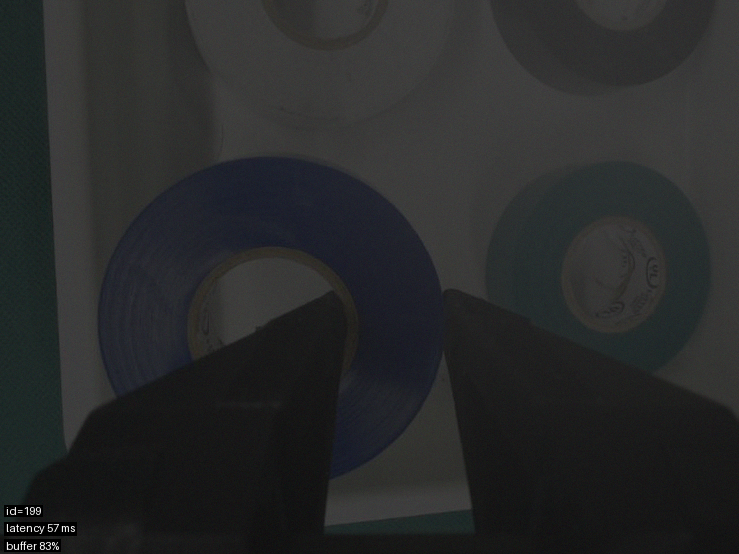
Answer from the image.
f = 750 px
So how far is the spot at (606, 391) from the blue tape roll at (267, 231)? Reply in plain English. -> The distance separating the spot at (606, 391) and the blue tape roll at (267, 231) is roughly 8.9 centimetres.
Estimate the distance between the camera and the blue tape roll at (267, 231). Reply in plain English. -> The camera sees the blue tape roll at (267, 231) at a depth of 16.1 centimetres.
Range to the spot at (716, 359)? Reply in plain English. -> The camera depth at the spot at (716, 359) is 25.4 centimetres.
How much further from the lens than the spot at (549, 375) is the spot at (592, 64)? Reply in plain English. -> Subtracting the depth of the spot at (549, 375) from that of the spot at (592, 64) gives 13.2 centimetres.
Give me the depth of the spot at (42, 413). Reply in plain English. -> The camera sees the spot at (42, 413) at a depth of 22.4 centimetres.
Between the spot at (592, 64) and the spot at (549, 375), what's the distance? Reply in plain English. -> Measured in 3D, the distance from the spot at (592, 64) to the spot at (549, 375) is 16.1 centimetres.
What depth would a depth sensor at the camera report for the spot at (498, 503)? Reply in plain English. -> Seen from the camera, the spot at (498, 503) lies at a depth of 11.7 centimetres.
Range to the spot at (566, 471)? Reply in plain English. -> In camera coordinates, the spot at (566, 471) has a depth of 8.0 centimetres.
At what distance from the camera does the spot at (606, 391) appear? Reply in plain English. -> Along the camera's viewing axis, the spot at (606, 391) is 9.2 centimetres out.
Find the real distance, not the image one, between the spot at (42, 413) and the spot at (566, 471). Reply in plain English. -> The real-world distance between the spot at (42, 413) and the spot at (566, 471) is approximately 18.8 centimetres.
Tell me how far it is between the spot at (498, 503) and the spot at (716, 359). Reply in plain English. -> Going straight from the spot at (498, 503) to the spot at (716, 359) covers 16.9 centimetres.
